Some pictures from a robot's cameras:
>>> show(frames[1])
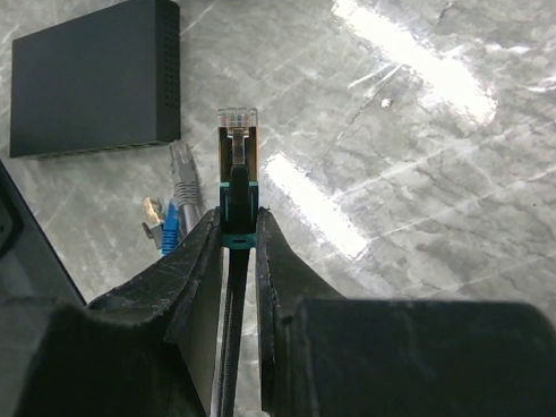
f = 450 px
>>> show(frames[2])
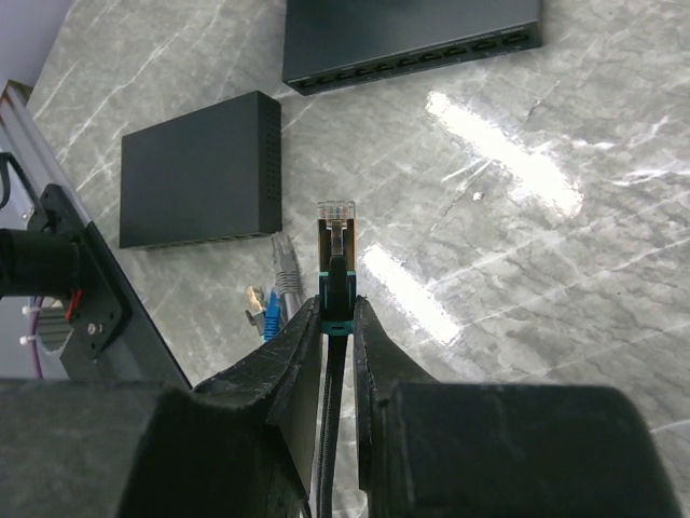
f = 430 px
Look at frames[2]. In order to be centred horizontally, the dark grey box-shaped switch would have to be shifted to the right.
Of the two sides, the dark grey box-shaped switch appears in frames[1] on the left.
